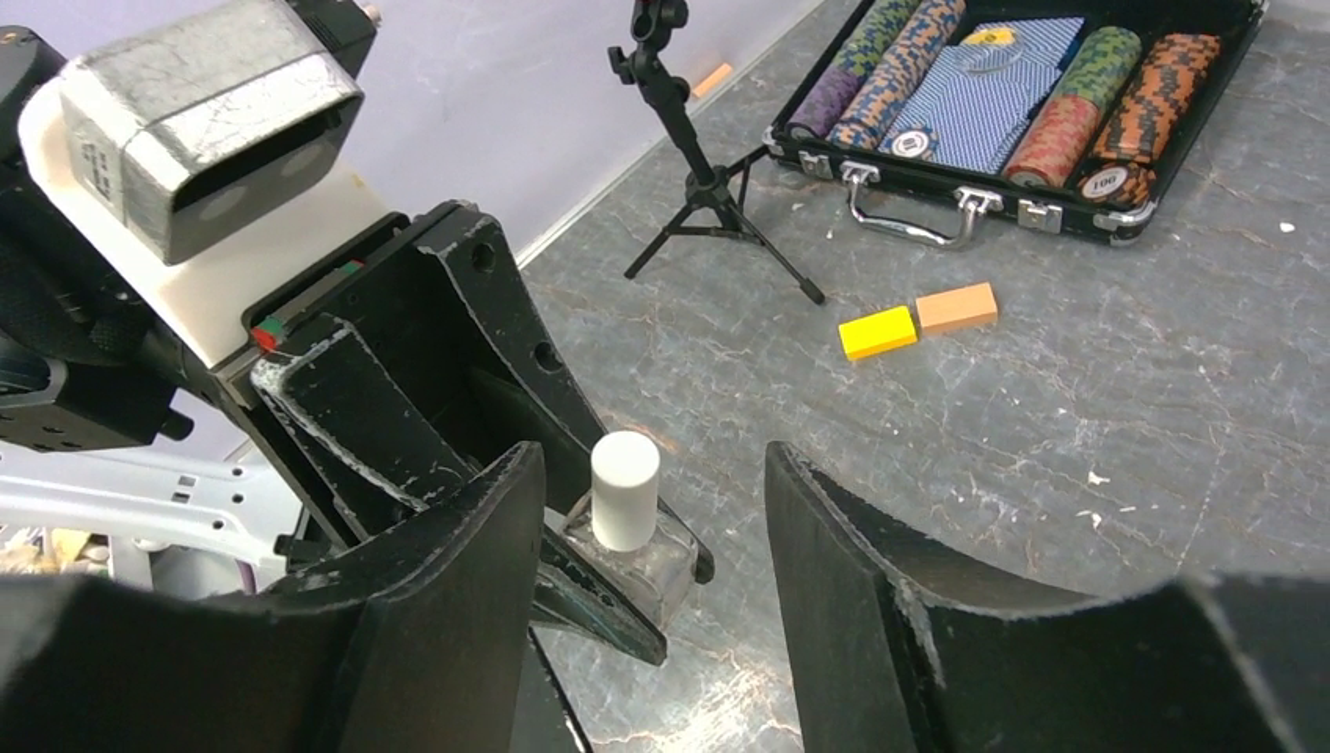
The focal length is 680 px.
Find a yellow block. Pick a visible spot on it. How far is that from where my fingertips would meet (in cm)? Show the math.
Where the fingertips would meet: at (654, 455), depth ≈ 15.0 cm
Yellow block: at (879, 333), depth ≈ 48.4 cm
Forward = object depth − fingertip depth = 48.4 − 15.0 = 33.4 cm
Right of the fingertips ≈ 15.7 cm
Down from the fingertips ≈ -4.9 cm
Total distance = √(forward² + right² + down²) = √(33.4² + 15.7² + (-4.9)²) = 37.2 cm
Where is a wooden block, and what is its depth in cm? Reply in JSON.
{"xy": [954, 309], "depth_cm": 46.8}
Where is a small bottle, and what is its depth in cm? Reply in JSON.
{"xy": [629, 540], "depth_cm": 17.3}
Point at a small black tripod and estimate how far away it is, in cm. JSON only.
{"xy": [662, 94], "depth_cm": 46.3}
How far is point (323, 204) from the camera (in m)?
0.163
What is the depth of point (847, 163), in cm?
53.8
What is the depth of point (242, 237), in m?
0.149
